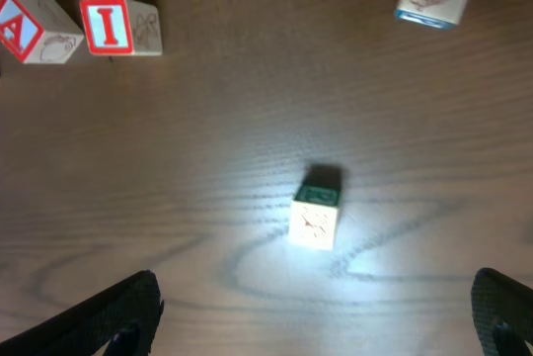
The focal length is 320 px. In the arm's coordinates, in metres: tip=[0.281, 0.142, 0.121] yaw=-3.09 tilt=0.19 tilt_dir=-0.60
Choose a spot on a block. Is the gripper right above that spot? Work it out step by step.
Block: at (121, 21)
Spot straight below the gripper: (341, 168)
Offset right in the image ≈ -0.126 m
Offset up in the image ≈ 0.091 m
Image right, in the arm's axes = (cos(yaw), sin(yaw)) = (cos(-3.09), sin(-3.09)) = (-0.999, -0.052)
Image up, in the arm's axes = (-sin(yaw), cos(yaw)) = (0.052, -0.999)
Move = offset right * image right + offset up * image up = -0.126 * (-0.999, -0.052) + 0.091 * (0.052, -0.999) = (0.131, -0.084) m
Goal = tip + move = (0.281, 0.142) + (0.131, -0.084) = (0.412, 0.058) m
Length of the move = sqrt(0.131^2 + (-0.084)^2) = 0.156 m
Lined up (within 0.02 m)? 0.156 >= 0.02, so no
